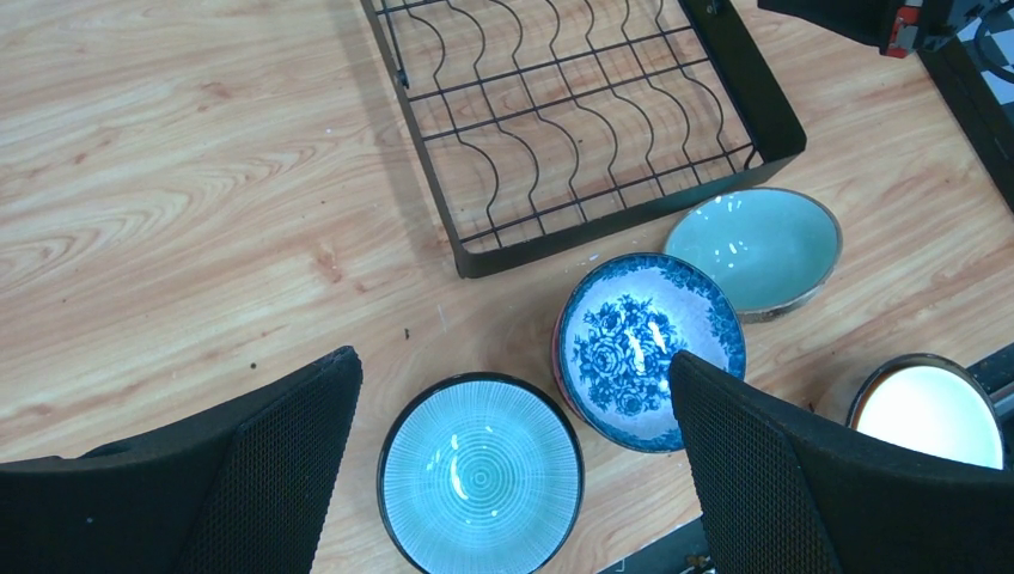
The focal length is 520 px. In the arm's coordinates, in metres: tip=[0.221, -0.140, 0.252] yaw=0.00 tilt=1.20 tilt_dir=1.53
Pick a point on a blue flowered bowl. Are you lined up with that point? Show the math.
Blue flowered bowl: at (649, 310)
Going straight down, the gripper lands at: (486, 412)
Error right in the picture ~ 0.107 m
Error up in the picture ~ 0.070 m
Picture right, in the arm's axes = (cos(yaw), sin(yaw)) = (cos(0.00), sin(0.00)) = (1.000, 0.000)
Picture up, in the arm's axes = (-sin(yaw), cos(yaw)) = (0.000, 1.000)
Move = error right * picture right + error up * picture up = 0.107 * (1.000, 0.000) + 0.070 * (0.000, 1.000) = (0.107, 0.070) m
Target = tip + move = (0.221, -0.140) + (0.107, 0.070) = (0.328, -0.070) m
Distance to move = sqrt(0.107**2 + 0.070**2) = 0.128 m
Lined up (within 0.02 m)? 0.128 >= 0.02, so no
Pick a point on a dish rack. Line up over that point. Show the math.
Dish rack: at (597, 110)
Going straight down, the gripper lands at: (486, 412)
Error right in the picture ~ 0.091 m
Error up in the picture ~ 0.271 m
Picture right, in the arm's axes = (cos(yaw), sin(yaw)) = (cos(0.00), sin(0.00)) = (1.000, 0.000)
Picture up, in the arm's axes = (-sin(yaw), cos(yaw)) = (0.000, 1.000)
Move = error right * picture right + error up * picture up = 0.091 * (1.000, 0.000) + 0.271 * (0.000, 1.000) = (0.091, 0.271) m
Target = tip + move = (0.221, -0.140) + (0.091, 0.271) = (0.312, 0.131) m
Distance to move = sqrt(0.091**2 + 0.271**2) = 0.286 m
Lined up already (within 0.02 m)? 0.286 >= 0.02, so no
